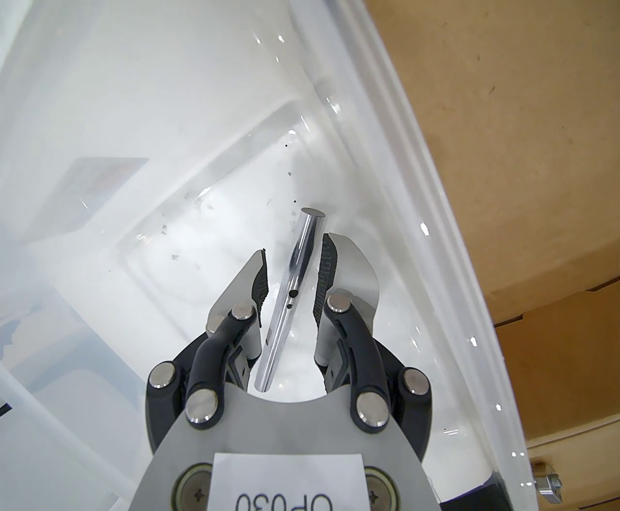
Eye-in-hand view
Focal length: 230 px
Q: How far is the polished steel rod seen at column 288, row 294 away from the spot at pixel column 317, row 23?
[1] 13.4 centimetres
[2] 40.5 centimetres
[3] 23.3 centimetres
[4] 7.7 centimetres
A: 1
Q: Find out if the spot at pixel column 375, row 30 is farther than 6 centimetres from the camera
[1] Yes
[2] No
A: 1
Q: Distance to the spot at pixel column 64, row 203 exceeds distance to the polished steel rod seen at column 288, row 294 by how much?
[1] 3.2 centimetres
[2] 5.5 centimetres
A: 1
Q: how far is it the spot at pixel column 220, row 231 to the spot at pixel column 64, row 203
[1] 18.5 centimetres
[2] 12.9 centimetres
[3] 9.0 centimetres
A: 2
Q: Distance of the spot at pixel column 57, row 304 from the lens?
[1] 22.9 centimetres
[2] 6.9 centimetres
[3] 41.7 centimetres
[4] 12.5 centimetres
A: 1
